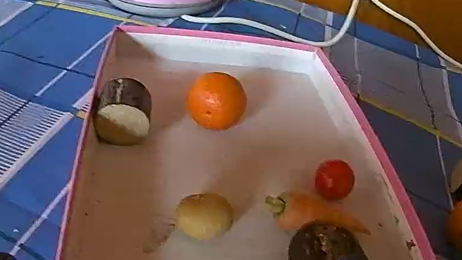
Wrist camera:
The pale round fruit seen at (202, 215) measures 2.9 cm across.
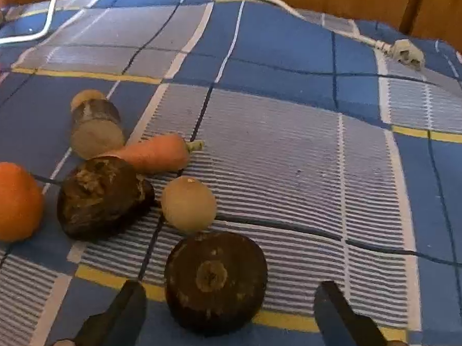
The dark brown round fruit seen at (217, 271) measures 3.8 cm across.
